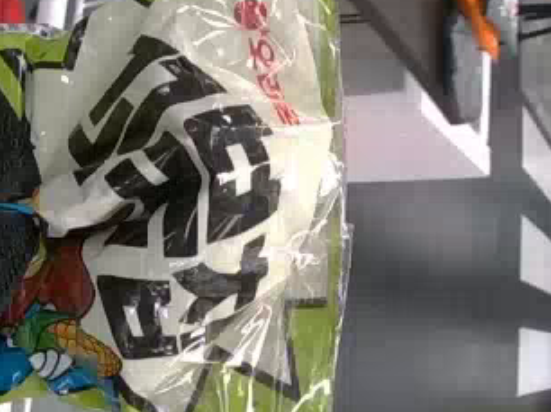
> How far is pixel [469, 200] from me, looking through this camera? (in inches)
163.4 inches from the camera.
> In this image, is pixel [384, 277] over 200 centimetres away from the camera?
Yes
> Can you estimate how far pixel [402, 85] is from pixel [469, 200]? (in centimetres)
266.9 centimetres or so.
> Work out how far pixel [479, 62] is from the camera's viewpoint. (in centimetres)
151.2 centimetres.
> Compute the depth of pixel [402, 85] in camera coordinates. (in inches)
About 64.2 inches from the camera.
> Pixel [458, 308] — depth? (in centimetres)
About 400.0 centimetres from the camera.
